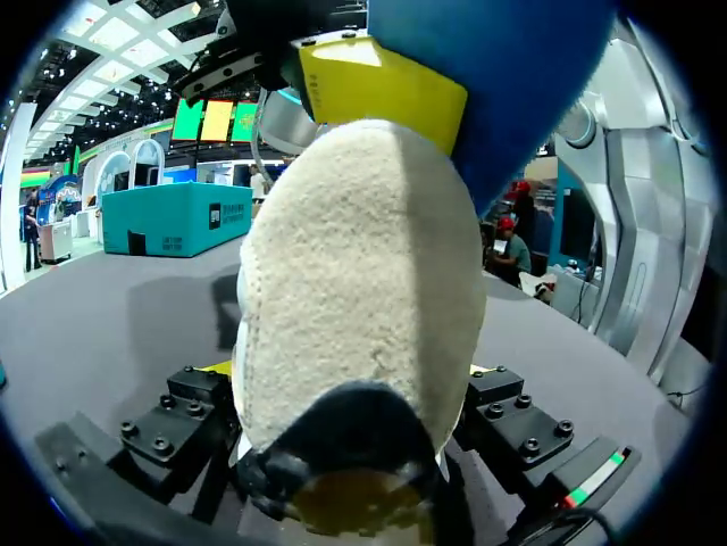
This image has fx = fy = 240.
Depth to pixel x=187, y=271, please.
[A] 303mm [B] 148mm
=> A
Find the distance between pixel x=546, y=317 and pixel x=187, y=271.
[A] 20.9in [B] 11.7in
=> A
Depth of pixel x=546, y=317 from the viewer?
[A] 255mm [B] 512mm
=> A
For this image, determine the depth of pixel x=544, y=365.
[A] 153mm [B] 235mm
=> A
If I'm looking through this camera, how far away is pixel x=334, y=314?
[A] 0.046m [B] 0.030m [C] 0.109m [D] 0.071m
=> A
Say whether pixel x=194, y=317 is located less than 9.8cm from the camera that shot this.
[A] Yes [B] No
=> B
